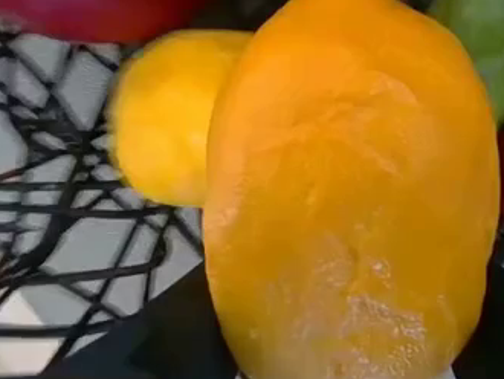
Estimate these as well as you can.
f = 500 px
Is the yellow-orange toy fruit located at (345, 202) on the right-hand or left-hand side of the lemon in this picture? Return JSON.
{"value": "right"}
Suppose the yellow-orange toy fruit located at (345, 202) doesn't move. Would the lemon have to travel farther from the camera or closer to the camera to reach it? Return JSON.
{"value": "closer"}
In the photo, compared with the yellow-orange toy fruit located at (345, 202), is the lemon down or up? Return JSON.
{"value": "up"}
